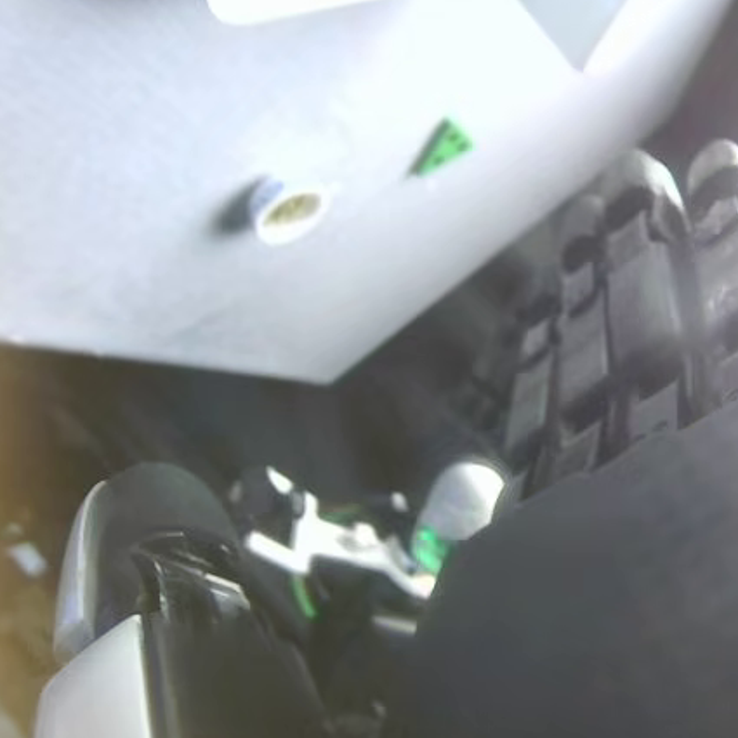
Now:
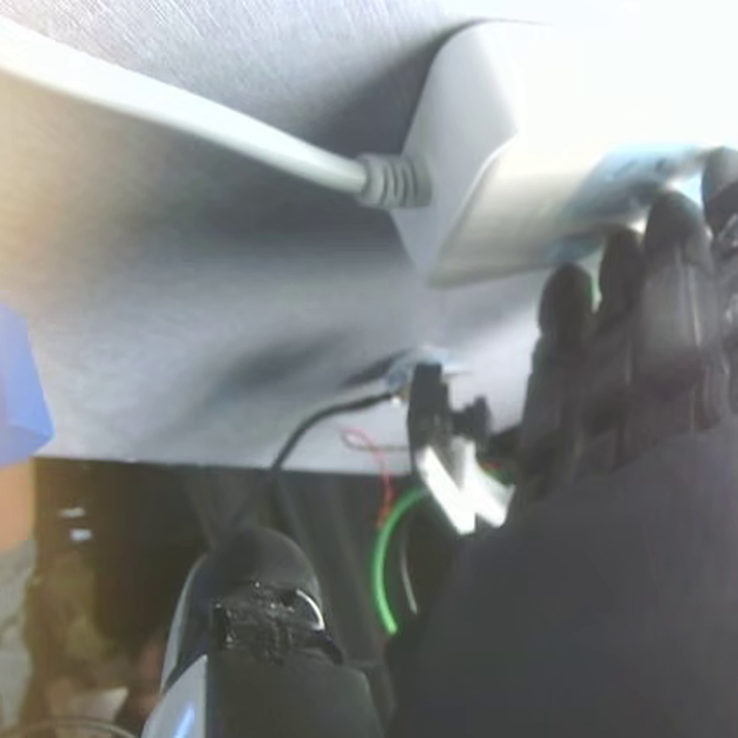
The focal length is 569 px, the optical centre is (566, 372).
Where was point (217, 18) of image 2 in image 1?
out of view
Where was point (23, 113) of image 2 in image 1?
out of view
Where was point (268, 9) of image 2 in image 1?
out of view
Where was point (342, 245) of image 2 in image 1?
[134, 9]
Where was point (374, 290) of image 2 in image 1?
[191, 82]
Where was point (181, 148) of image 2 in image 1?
out of view
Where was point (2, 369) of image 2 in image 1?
out of view
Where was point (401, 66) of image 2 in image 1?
out of view
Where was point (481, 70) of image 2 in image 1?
out of view
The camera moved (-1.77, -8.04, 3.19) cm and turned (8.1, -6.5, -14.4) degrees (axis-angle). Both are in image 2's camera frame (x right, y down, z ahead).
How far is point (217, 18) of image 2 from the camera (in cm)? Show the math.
In image 1: out of view, so can't triangulate
Depth ≈ 9.6 cm
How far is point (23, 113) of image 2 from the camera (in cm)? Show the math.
In image 1: out of view, so can't triangulate
Depth ≈ 9.6 cm
